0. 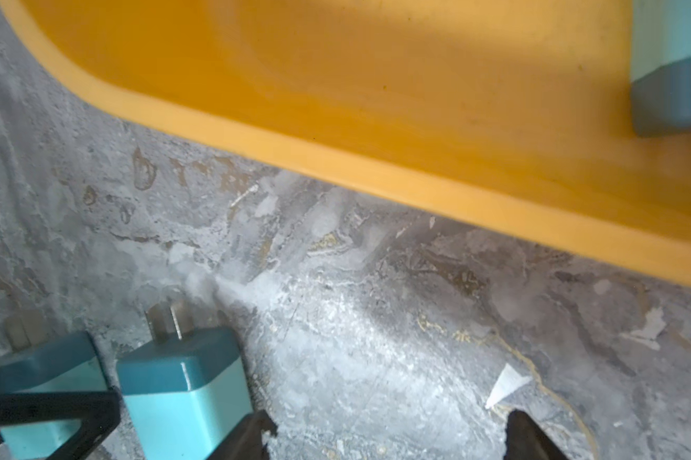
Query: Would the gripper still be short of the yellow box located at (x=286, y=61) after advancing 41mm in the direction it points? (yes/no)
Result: yes
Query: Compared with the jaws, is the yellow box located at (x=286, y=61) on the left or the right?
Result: left
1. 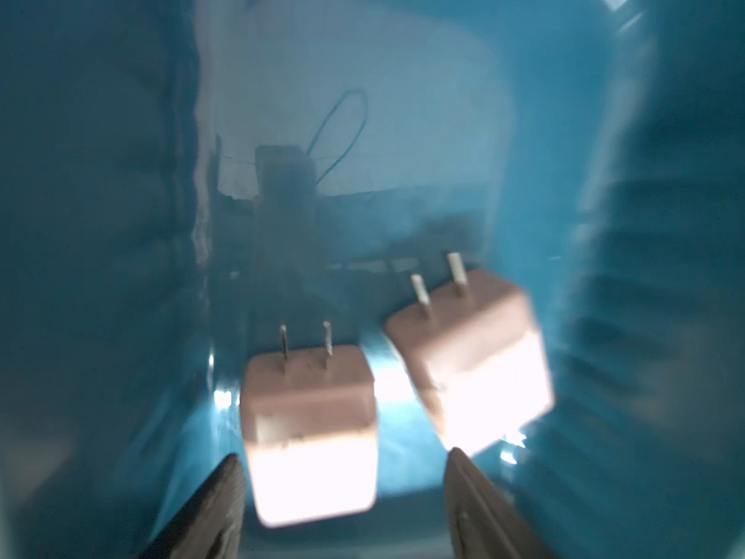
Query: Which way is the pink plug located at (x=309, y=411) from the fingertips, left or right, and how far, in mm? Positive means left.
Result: 10
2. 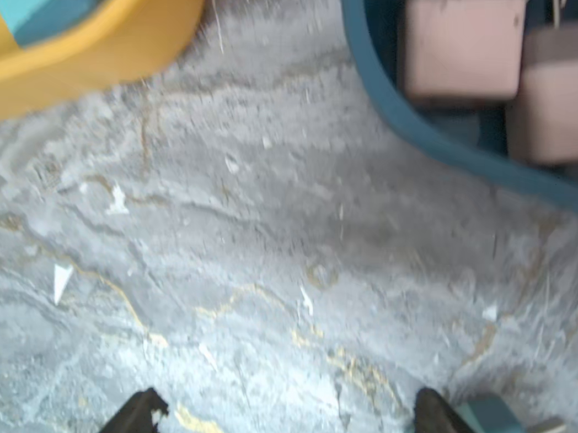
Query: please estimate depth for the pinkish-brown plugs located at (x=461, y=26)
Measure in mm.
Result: 136
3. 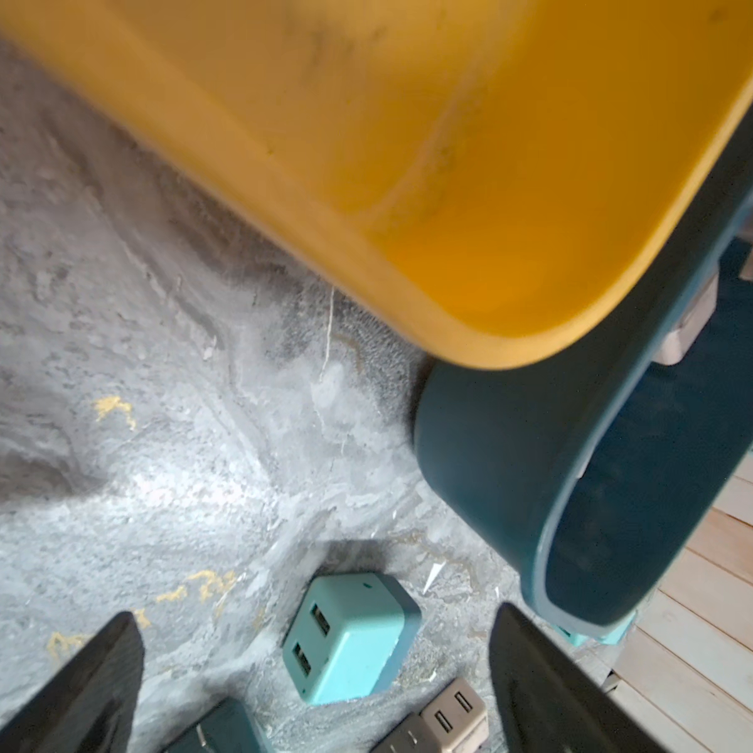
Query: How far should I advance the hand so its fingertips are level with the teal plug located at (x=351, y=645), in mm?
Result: 37
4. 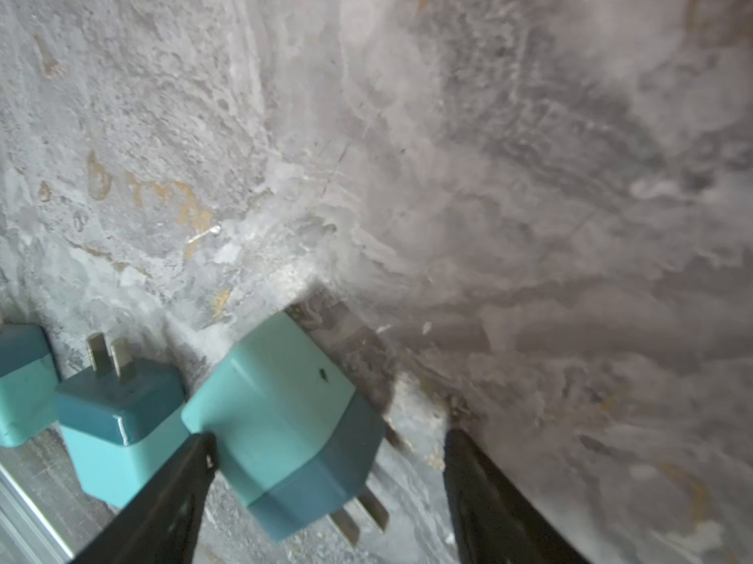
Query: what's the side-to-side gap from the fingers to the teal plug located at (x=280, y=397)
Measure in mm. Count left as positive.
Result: 14
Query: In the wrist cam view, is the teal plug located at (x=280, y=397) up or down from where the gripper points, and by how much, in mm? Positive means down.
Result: -22
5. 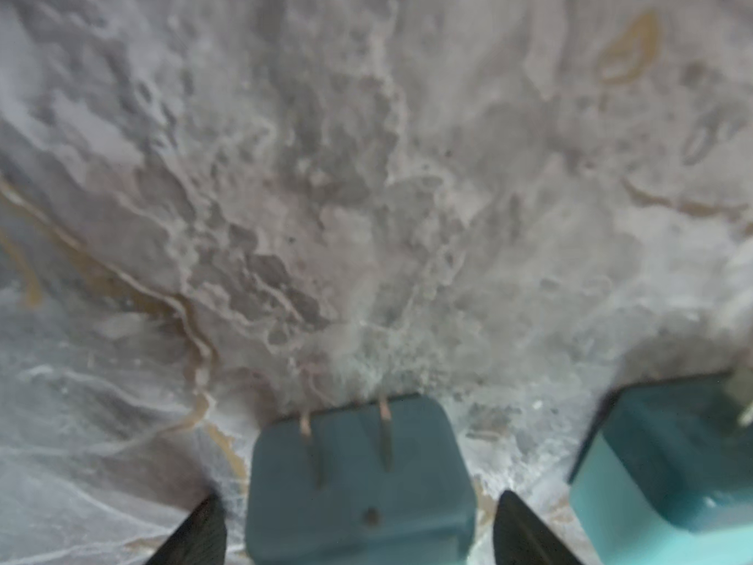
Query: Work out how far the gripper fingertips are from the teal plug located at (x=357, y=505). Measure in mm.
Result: 29
